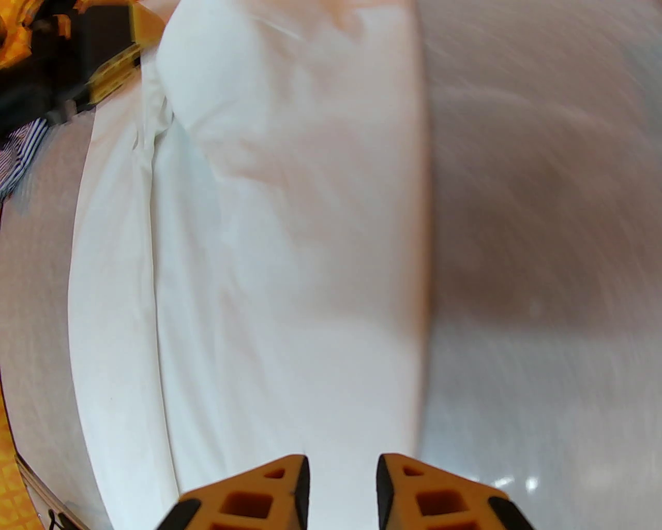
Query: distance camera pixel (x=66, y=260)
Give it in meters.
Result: 0.25 m
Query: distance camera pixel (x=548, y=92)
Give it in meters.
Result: 0.14 m
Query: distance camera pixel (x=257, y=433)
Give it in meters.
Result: 0.19 m
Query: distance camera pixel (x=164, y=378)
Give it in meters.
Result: 0.21 m
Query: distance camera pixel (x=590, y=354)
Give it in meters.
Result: 0.14 m
